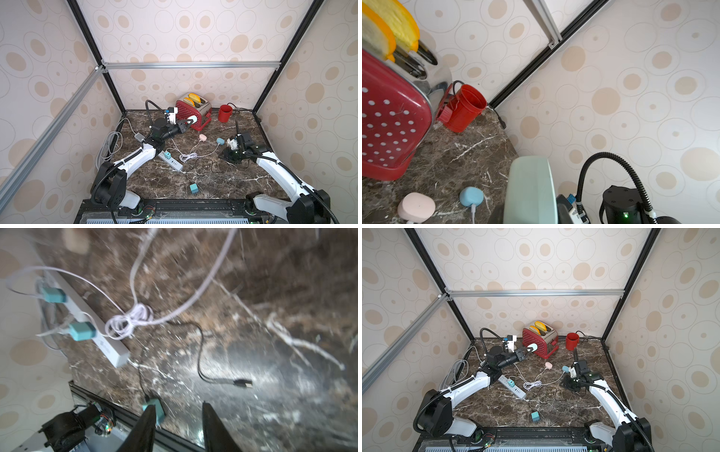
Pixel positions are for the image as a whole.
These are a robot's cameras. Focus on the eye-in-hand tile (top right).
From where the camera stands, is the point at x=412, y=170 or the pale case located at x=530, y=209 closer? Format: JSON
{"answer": "pale case located at x=530, y=209"}
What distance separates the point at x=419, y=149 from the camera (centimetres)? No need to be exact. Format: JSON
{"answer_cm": 36}
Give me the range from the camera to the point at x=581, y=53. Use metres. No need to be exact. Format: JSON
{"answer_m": 0.72}
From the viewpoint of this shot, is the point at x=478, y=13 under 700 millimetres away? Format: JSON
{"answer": true}
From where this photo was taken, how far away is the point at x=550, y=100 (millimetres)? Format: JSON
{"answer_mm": 760}
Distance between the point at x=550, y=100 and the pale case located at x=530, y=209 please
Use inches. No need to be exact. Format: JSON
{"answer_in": 27}
